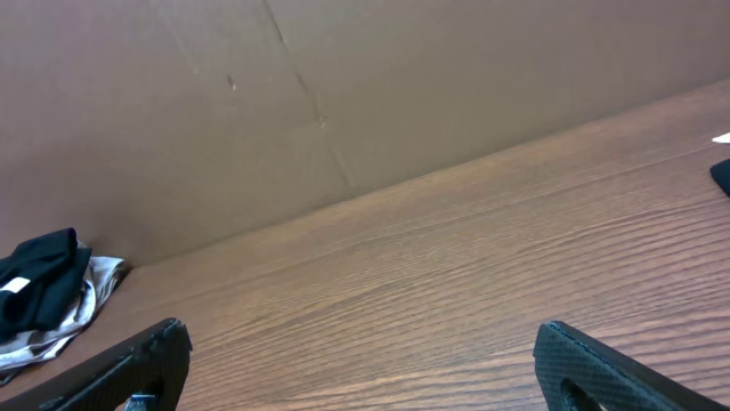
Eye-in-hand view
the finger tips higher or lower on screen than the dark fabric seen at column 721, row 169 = lower
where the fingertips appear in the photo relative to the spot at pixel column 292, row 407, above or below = above
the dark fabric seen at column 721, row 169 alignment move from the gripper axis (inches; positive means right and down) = (13.7, 1.8)
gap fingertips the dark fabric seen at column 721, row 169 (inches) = 17.4
